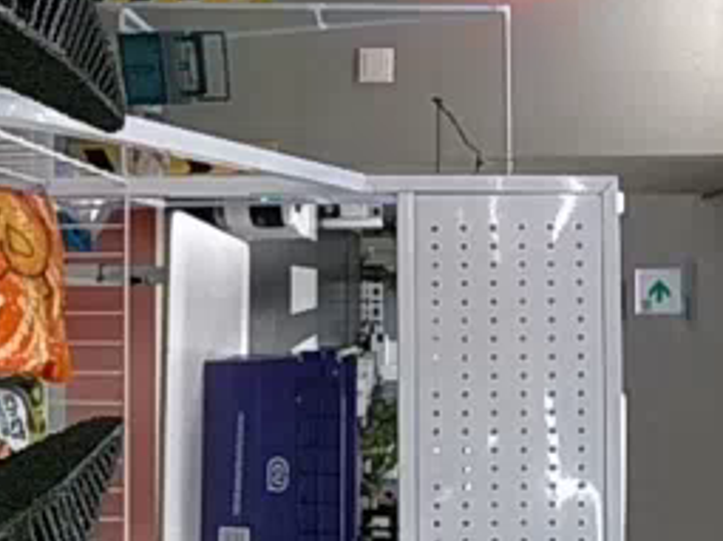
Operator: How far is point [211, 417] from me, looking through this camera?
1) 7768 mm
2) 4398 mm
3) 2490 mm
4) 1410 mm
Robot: 4
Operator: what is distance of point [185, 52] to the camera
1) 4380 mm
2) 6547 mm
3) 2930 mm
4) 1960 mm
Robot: 4
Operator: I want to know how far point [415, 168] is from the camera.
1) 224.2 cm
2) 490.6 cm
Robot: 1
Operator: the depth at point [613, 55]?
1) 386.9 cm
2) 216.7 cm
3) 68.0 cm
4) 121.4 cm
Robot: 2
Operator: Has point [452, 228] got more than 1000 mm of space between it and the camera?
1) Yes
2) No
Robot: 2
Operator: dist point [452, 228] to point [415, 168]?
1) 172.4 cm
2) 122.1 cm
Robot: 1
